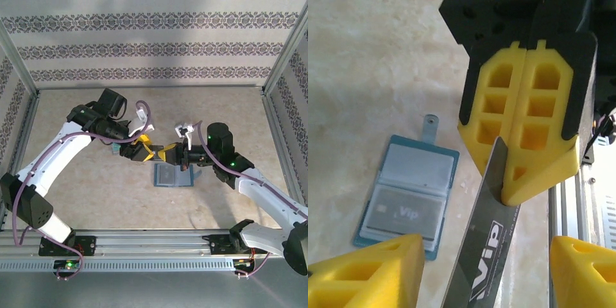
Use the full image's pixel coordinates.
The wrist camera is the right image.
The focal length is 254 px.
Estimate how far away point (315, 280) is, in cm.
6.1
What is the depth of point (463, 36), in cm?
13.5
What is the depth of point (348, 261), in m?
0.070
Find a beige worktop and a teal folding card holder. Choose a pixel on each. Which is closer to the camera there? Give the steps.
Beige worktop: at (348, 77), depth ≈ 40.1 cm
Teal folding card holder: at (419, 168), depth ≈ 36.3 cm
Compare the depths: 36.3 < 40.1
Closer: teal folding card holder
